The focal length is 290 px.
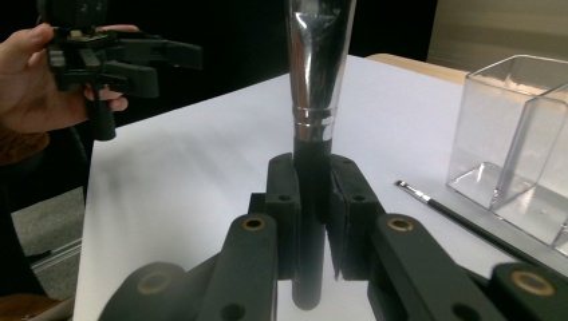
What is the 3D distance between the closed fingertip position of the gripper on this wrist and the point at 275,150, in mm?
240

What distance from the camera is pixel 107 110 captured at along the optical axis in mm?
302

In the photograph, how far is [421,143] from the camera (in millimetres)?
314

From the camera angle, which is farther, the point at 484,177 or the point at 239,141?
the point at 239,141

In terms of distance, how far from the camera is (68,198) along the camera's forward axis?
4.654 feet

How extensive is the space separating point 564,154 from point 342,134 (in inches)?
8.31

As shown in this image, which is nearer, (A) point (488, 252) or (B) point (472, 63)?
(A) point (488, 252)

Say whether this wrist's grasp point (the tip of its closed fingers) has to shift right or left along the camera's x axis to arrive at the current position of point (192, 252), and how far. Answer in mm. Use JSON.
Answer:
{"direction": "left", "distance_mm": 85}

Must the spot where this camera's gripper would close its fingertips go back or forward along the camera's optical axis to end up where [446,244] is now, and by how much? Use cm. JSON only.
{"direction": "forward", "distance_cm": 9.8}

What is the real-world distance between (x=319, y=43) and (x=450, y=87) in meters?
0.420

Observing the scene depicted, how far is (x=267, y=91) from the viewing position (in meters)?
0.506

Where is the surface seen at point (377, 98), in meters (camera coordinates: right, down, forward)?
(0.135, -0.089, 0.419)

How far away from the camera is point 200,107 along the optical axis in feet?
1.637

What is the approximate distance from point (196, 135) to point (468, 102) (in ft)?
1.082

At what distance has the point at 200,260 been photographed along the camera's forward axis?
0.768 ft

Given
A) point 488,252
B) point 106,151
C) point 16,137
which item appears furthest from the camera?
point 106,151

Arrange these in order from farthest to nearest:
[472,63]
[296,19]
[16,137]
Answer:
[472,63] > [16,137] > [296,19]

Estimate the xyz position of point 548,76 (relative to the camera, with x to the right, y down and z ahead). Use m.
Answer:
(0.190, -0.059, 0.207)

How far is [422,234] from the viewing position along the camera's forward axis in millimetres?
62

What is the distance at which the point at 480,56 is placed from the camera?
4.524ft

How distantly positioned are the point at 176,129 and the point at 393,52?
3.252 ft

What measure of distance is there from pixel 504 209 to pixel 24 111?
1.412 feet

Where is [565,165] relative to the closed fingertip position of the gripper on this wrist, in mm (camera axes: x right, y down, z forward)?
(155, -3, 55)

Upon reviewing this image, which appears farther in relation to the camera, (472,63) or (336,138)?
(472,63)

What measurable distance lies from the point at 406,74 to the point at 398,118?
149 millimetres

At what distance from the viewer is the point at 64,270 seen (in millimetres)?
1047

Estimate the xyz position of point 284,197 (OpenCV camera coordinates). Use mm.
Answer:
(0, 9, 71)
